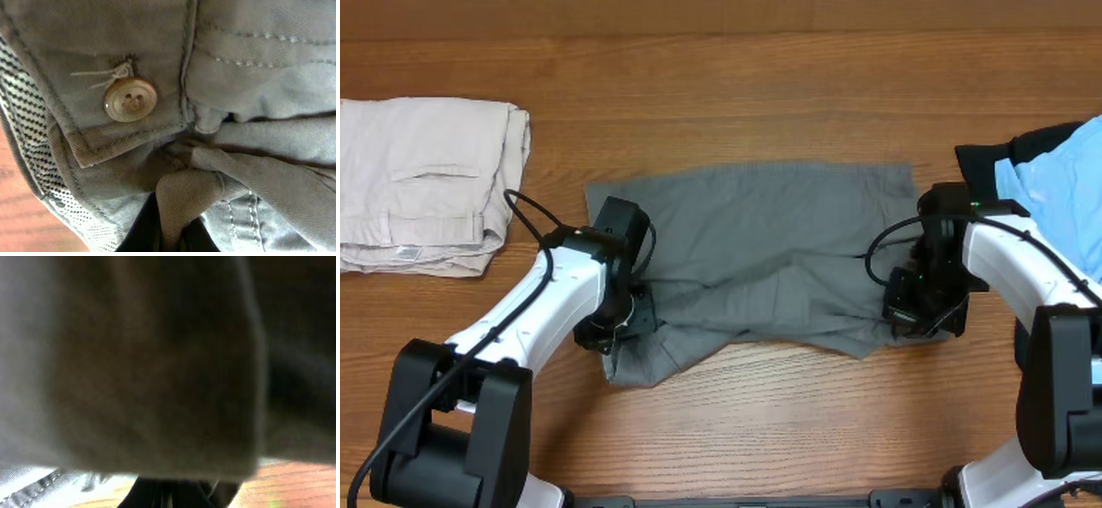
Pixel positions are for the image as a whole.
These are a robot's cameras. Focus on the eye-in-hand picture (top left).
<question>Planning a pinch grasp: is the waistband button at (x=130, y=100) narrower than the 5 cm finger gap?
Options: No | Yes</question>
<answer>Yes</answer>
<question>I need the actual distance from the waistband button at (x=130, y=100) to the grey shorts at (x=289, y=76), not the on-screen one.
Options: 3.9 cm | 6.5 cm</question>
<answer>6.5 cm</answer>
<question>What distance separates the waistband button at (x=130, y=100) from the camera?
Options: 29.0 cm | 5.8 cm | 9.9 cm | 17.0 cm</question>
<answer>9.9 cm</answer>
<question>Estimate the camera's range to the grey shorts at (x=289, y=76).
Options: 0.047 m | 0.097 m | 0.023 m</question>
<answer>0.097 m</answer>
